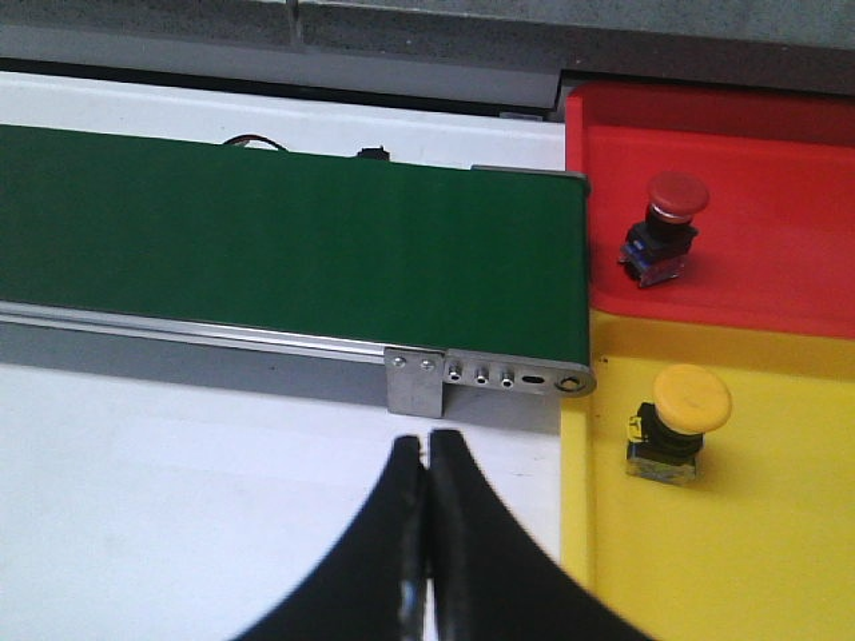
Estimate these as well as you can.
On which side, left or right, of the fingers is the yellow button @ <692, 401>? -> right
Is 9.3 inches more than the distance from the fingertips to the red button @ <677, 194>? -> No.
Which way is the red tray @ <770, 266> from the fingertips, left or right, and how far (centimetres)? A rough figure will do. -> 24 to the right
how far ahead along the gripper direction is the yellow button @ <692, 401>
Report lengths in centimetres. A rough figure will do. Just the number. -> 19
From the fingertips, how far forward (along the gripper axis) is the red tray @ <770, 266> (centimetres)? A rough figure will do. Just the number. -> 36
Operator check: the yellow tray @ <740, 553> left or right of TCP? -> right
